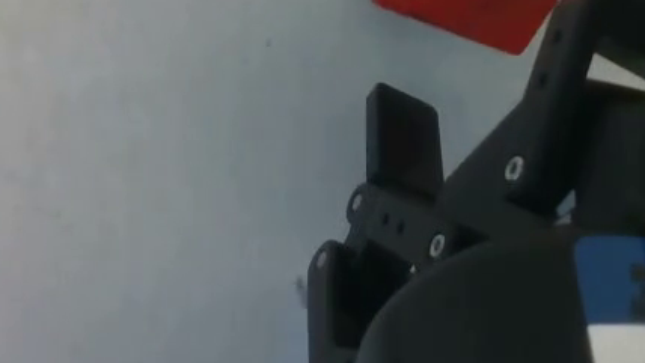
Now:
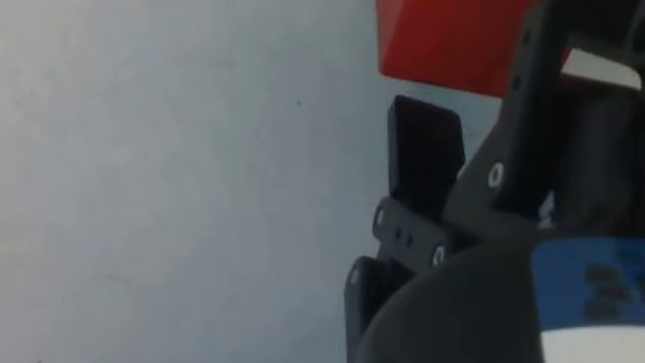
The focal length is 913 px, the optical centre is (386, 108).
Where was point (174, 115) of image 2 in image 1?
[141, 39]
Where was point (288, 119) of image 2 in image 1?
[255, 59]
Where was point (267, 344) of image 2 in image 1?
[187, 302]
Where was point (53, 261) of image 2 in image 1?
out of view
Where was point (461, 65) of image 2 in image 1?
[454, 1]
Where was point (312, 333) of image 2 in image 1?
[235, 295]
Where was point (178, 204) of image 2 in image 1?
[126, 136]
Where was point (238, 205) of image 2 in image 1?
[188, 145]
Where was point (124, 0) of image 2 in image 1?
out of view
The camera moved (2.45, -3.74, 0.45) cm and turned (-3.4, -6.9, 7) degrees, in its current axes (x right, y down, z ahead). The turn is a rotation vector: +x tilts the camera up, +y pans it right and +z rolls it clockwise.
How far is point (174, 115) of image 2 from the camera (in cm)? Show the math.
Match in image 1: (141, 39)
Lens distortion: small
With the camera's turn undone = (141, 39) rotated by (3.4, 6.9, -7) degrees = (245, 10)
Parallax in y = 10 − 115 = -105 px
Pixels from centre = 10 − 108 = -98 px
Depth = (focal length × move down − pixels from centre × move ahead) / parallax = (913 × (-3.74) − (-98) × 0.45) / (-105) = (-3414.62 − (-44.1)) / (-105) = -3370.52 / (-105) = 32.1 cm
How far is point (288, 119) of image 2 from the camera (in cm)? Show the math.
Match in image 1: (255, 59)
Lens distortion: small
With the camera's turn undone = (255, 59) rotated by (3.4, 6.9, -7) degrees = (357, 15)
Parallax in y = 15 − 119 = -104 px
Pixels from centre = 15 − 108 = -93 px
Depth = (focal length × move down − pixels from centre × move ahead) / parallax = (913 × (-3.74) − (-93) × 0.45) / (-104) = (-3414.62 − (-41.85)) / (-104) = -3372.77 / (-104) = 32.4 cm
